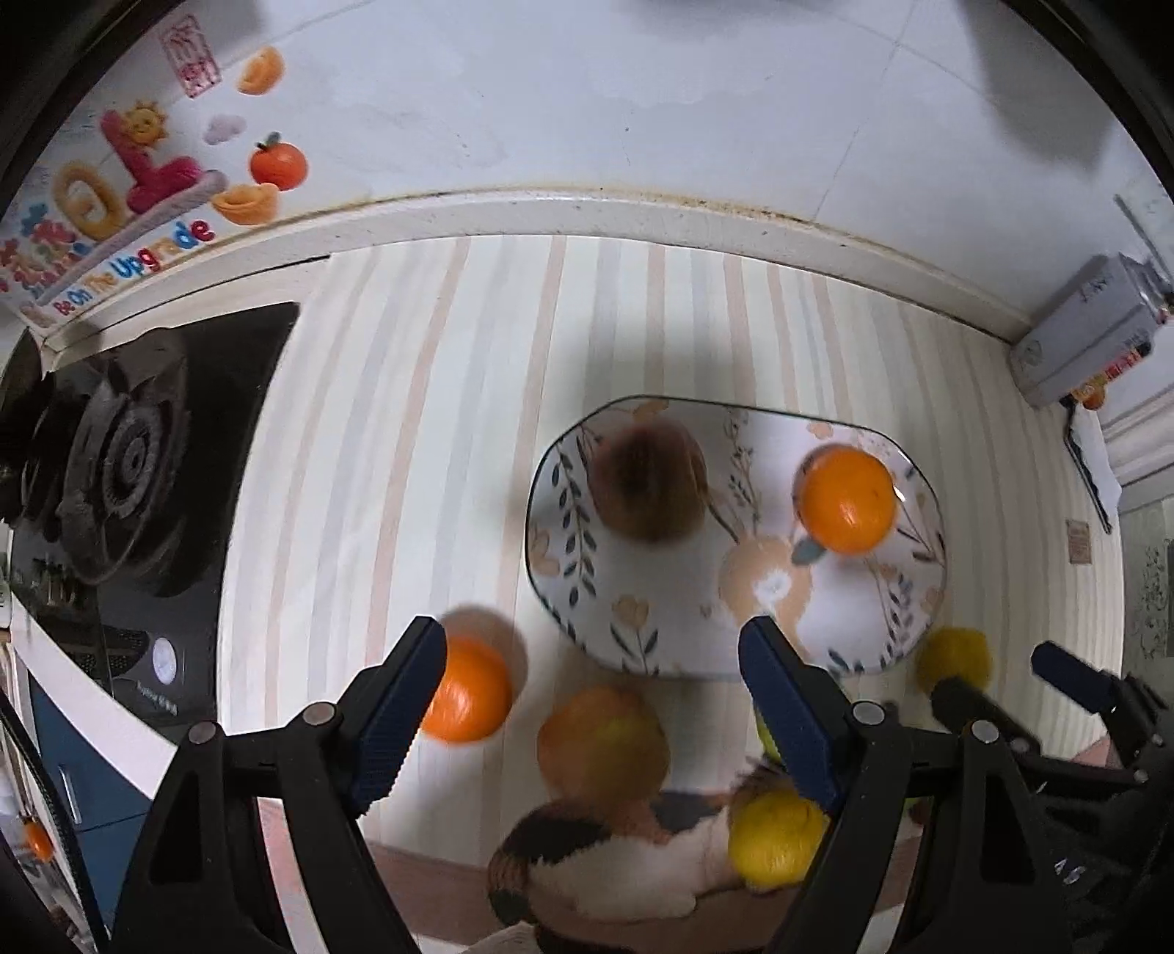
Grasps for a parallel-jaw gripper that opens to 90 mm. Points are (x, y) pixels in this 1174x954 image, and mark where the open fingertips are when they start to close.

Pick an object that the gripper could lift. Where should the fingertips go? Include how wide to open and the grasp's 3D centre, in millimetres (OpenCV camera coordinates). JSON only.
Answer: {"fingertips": [[519, 749], [682, 727]], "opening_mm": 88, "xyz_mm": [6, 128, 214]}

